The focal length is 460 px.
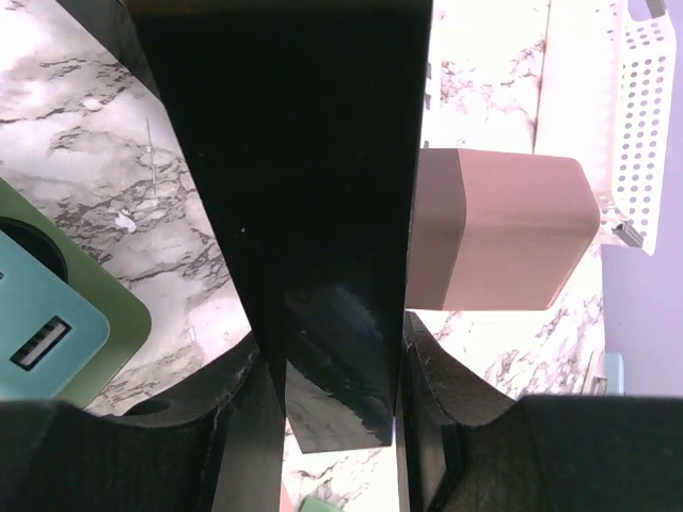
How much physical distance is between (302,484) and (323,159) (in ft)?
0.804

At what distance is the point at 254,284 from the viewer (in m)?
0.086

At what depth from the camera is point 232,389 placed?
8.3cm

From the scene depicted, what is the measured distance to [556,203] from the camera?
0.337 feet

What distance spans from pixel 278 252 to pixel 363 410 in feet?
0.234

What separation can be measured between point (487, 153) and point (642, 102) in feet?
2.065

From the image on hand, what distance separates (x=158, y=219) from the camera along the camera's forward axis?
0.204 m

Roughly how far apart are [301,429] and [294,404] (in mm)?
19

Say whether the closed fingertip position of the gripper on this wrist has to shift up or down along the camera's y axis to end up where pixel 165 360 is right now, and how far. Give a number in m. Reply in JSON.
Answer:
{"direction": "down", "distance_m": 0.025}

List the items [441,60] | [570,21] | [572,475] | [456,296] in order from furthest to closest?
[570,21]
[441,60]
[456,296]
[572,475]

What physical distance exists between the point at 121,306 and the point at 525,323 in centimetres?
41.3

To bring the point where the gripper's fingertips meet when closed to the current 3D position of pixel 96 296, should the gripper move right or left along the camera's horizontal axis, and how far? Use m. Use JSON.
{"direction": "left", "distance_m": 0.084}

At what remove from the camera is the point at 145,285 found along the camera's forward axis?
0.200 metres

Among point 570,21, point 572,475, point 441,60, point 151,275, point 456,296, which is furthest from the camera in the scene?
point 570,21

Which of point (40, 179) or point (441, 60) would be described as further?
point (441, 60)

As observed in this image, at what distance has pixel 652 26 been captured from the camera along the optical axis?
556 mm

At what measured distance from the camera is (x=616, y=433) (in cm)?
3.1

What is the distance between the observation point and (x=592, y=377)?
61.5 centimetres

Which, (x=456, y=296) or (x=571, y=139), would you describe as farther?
(x=571, y=139)

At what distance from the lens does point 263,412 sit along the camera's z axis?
0.310 ft

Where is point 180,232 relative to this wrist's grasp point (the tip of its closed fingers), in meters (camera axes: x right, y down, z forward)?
(-0.073, -0.031, 0.062)

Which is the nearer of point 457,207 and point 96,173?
point 457,207

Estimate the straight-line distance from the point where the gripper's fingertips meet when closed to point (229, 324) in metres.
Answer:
0.098

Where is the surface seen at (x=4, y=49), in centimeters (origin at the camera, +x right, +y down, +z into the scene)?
(-11.6, -7.1, 16.6)

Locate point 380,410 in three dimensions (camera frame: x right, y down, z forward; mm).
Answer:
(11, 45, 132)

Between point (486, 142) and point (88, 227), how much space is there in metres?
0.330

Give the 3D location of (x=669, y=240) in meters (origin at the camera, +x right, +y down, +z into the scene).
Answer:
(0.473, -0.023, 0.633)
